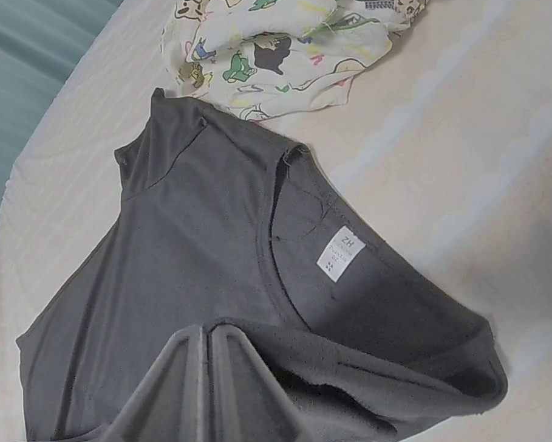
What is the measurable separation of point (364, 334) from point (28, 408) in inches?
21.80

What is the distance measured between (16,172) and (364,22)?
1.477m

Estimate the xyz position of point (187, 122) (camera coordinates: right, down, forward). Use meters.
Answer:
(-0.100, -0.113, 0.341)

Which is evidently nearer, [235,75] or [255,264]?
[255,264]

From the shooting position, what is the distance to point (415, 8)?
0.657 feet

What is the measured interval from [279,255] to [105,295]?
24.0 centimetres

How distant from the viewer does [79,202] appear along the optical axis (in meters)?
0.493

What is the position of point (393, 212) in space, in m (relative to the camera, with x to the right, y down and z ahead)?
(0.075, -0.004, 0.202)

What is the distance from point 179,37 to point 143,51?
30.5 cm

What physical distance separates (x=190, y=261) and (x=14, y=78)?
1630 mm

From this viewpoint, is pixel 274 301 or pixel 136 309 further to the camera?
pixel 136 309

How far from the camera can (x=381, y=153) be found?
21.6 centimetres

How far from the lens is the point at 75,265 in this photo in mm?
428

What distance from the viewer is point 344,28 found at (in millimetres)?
200

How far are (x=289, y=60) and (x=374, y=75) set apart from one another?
0.071m

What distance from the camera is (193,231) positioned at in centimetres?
29.2

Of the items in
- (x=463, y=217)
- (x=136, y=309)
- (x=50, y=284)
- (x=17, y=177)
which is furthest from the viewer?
(x=17, y=177)

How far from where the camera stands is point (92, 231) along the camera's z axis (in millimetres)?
427

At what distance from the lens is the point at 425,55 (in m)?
0.210

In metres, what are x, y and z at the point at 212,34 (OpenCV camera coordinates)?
(-0.054, -0.174, 0.260)

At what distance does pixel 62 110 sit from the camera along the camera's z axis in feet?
2.769

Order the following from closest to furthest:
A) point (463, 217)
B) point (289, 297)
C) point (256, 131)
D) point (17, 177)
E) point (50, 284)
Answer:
point (463, 217)
point (289, 297)
point (256, 131)
point (50, 284)
point (17, 177)

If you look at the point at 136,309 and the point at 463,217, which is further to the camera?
the point at 136,309
